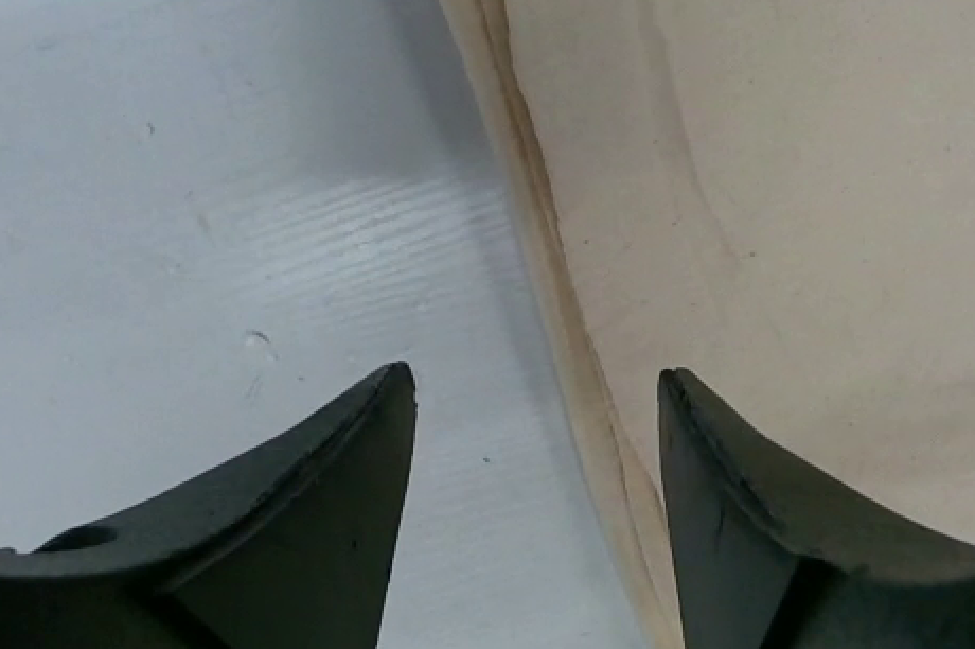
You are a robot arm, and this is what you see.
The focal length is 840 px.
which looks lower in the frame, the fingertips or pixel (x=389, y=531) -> pixel (x=389, y=531)
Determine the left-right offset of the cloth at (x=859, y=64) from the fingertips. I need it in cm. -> 7.0 cm right
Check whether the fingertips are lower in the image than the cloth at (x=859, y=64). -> yes
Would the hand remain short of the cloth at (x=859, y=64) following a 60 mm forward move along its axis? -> yes
